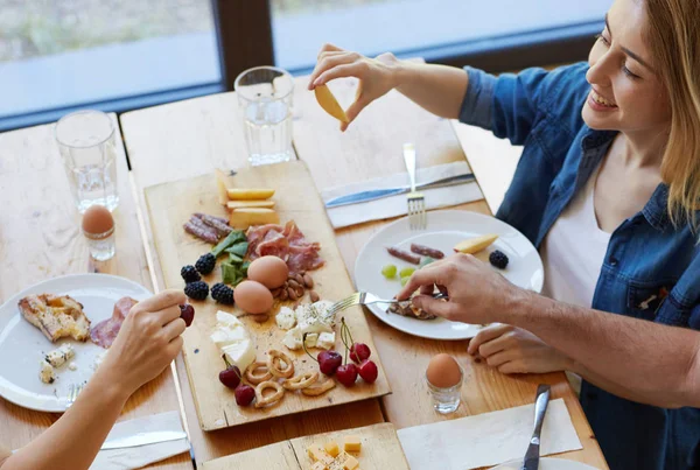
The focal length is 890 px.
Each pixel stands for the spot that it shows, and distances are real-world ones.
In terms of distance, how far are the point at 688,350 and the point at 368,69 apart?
38.0 inches

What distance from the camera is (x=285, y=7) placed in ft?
12.5

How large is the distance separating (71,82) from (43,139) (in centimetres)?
146

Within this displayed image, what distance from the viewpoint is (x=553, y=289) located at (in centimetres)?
217

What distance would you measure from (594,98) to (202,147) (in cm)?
104

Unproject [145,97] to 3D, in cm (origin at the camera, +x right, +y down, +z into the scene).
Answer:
(-87, -58, 376)

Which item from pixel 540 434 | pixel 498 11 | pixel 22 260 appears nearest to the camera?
pixel 540 434

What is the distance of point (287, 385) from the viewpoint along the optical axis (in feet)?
5.52

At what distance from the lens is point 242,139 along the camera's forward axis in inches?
94.3

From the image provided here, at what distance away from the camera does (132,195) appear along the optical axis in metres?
2.24

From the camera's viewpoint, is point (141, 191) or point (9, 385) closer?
point (9, 385)

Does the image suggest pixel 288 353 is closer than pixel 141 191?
Yes

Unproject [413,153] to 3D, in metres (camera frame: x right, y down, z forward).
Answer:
(0.17, -0.21, 2.32)

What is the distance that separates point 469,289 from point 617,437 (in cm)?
60

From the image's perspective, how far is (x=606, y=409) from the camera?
6.70ft

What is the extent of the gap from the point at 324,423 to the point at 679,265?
0.83m

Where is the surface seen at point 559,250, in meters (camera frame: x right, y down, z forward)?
(0.50, 0.04, 2.13)

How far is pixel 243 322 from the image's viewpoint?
6.02ft

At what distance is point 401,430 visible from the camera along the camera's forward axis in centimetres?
168

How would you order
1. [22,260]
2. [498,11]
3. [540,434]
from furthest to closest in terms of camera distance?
[498,11] > [22,260] > [540,434]

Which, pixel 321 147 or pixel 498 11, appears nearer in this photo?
pixel 321 147

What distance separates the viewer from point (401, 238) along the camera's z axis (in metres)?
2.10

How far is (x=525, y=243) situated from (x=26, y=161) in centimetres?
131
